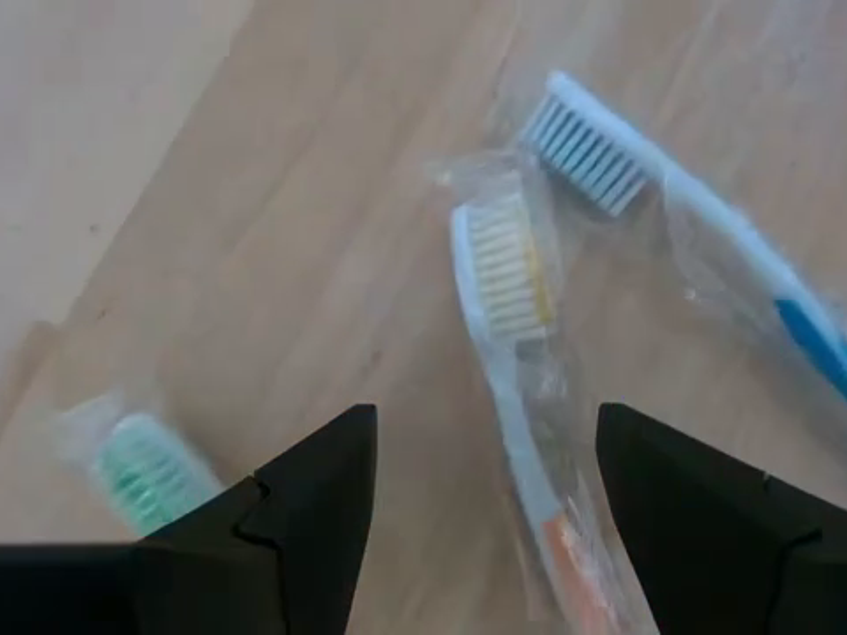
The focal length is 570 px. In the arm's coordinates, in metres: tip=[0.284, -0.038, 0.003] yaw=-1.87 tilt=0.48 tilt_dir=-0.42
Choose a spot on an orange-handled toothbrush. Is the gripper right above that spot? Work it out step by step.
Orange-handled toothbrush: at (519, 381)
Spot straight below the gripper: (478, 420)
Error right in the image ≈ 0.009 m
Error up in the image ≈ 0.008 m
Image right, in the arm's axes = (cos(yaw), sin(yaw)) = (cos(-1.87), sin(-1.87)) = (-0.295, -0.956)
Image up, in the arm's axes = (-sin(yaw), cos(yaw)) = (0.956, -0.295)
Move = error right × image right + error up × image up = 0.009 × (-0.295, -0.956) + 0.008 × (0.956, -0.295) = (0.005, -0.011) m
Goal = tip + move = (0.284, -0.038) + (0.005, -0.011) = (0.289, -0.049) m
Length of the move = √(0.005² + (-0.011)²) = 0.012 m
Lined up (within 0.02 m)? 0.012 < 0.02, so yes
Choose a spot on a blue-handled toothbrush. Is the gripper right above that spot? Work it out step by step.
Blue-handled toothbrush: at (823, 346)
Spot straight below the gripper: (478, 420)
Error right in the image ≈ 0.070 m
Error up in the image ≈ 0.014 m
Image right, in the arm's axes = (cos(yaw), sin(yaw)) = (cos(-1.87), sin(-1.87)) = (-0.295, -0.956)
Image up, in the arm's axes = (-sin(yaw), cos(yaw)) = (0.956, -0.295)
Move = error right × image right + error up × image up = 0.070 × (-0.295, -0.956) + 0.014 × (0.956, -0.295) = (-0.007, -0.071) m
Goal = tip + move = (0.284, -0.038) + (-0.007, -0.071) = (0.277, -0.109) m
Length of the move = √((-0.007)² + (-0.071)²) = 0.071 m
Lined up (within 0.02 m)? 0.071 ≥ 0.02, so no
